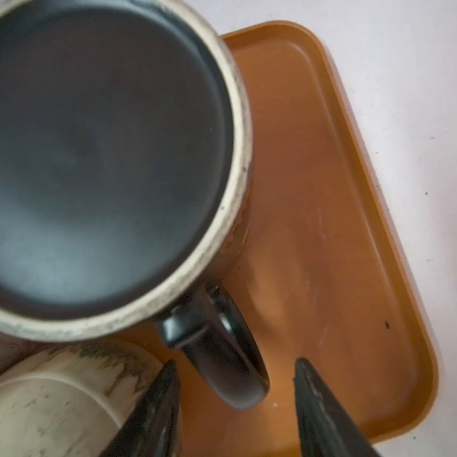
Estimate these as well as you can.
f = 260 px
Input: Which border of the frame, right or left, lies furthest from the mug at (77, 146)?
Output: right
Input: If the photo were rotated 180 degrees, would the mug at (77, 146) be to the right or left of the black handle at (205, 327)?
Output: right
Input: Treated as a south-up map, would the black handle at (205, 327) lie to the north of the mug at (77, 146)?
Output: yes
